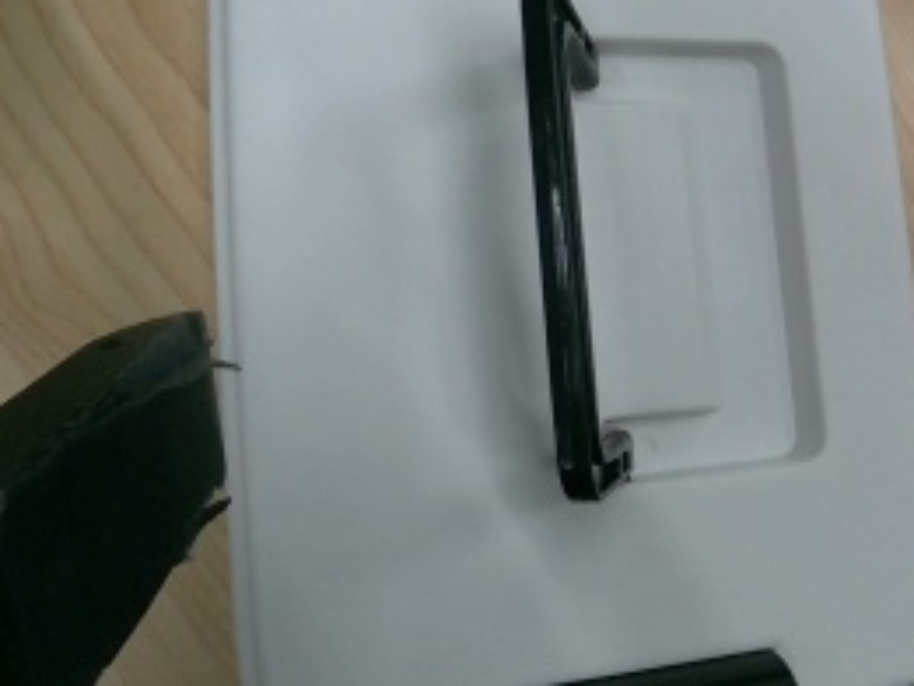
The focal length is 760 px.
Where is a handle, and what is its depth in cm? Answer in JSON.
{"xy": [565, 243], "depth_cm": 14.6}
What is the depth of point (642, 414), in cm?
18.6
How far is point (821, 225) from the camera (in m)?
0.201
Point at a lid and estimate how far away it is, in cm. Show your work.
Pixel: (386, 225)
Edge pixels: (218, 294), (912, 294)
Size in pixels = 912 - 218 = 694 px
Real size ≈ 17.6 cm
Distance from the camera = focal length × real size / size in pixels = 760 × 17.6 / 694 = 19.3 cm
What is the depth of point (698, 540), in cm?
18.2
